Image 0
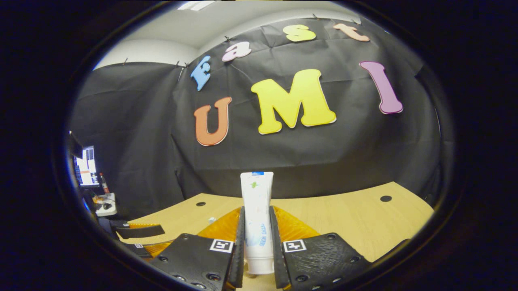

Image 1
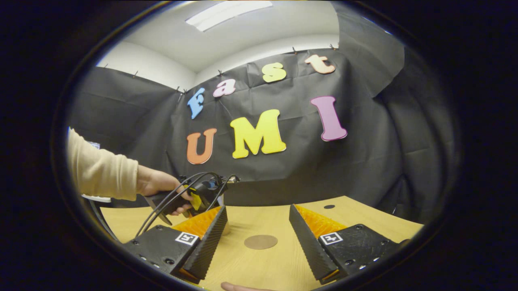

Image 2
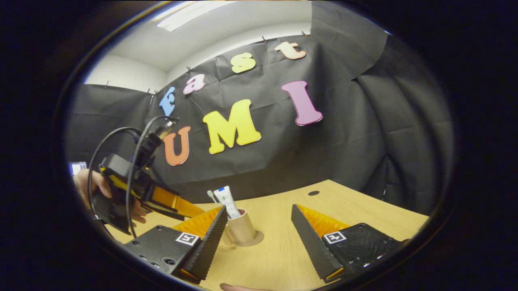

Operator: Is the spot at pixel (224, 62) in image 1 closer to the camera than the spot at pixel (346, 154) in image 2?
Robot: no
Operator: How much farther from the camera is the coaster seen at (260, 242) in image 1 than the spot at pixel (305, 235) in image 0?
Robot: 217 millimetres
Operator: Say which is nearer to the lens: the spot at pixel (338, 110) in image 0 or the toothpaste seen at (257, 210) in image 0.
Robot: the toothpaste seen at (257, 210) in image 0
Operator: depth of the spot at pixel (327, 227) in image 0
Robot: 281 millimetres
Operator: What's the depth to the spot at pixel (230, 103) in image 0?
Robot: 711 millimetres
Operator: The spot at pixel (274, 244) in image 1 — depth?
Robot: 268 millimetres
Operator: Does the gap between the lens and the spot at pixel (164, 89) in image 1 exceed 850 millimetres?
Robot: yes
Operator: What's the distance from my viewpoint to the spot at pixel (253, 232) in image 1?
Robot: 370 millimetres
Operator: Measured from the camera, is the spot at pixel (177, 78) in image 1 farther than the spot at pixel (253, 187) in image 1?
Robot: yes
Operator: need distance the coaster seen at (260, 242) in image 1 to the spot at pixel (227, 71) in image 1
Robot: 1635 millimetres
